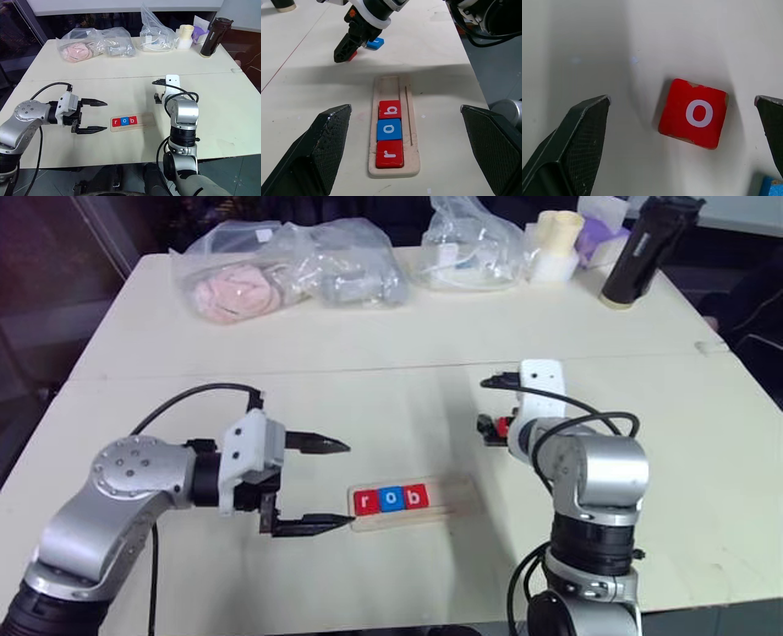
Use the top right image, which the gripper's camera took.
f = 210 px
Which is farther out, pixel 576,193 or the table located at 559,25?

the table located at 559,25

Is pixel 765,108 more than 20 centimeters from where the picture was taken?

no

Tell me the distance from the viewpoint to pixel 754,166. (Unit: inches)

4.4 inches

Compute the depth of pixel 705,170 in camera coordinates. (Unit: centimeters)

11.2 centimeters

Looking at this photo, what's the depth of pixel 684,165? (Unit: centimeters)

11.2 centimeters

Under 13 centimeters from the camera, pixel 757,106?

yes

